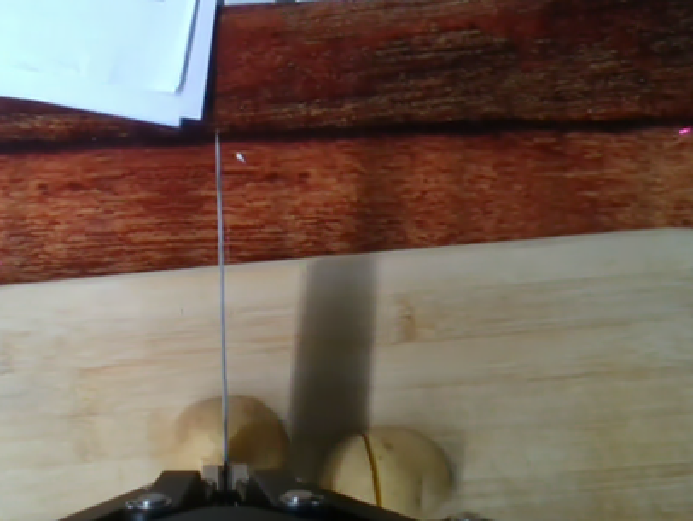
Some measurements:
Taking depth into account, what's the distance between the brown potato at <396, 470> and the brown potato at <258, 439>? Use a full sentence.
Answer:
distance from the brown potato at <396, 470> to the brown potato at <258, 439> is roughly 5.6 centimetres
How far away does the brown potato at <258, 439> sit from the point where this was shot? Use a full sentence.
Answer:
The z-distance from the camera to the brown potato at <258, 439> is 30.5 centimetres.
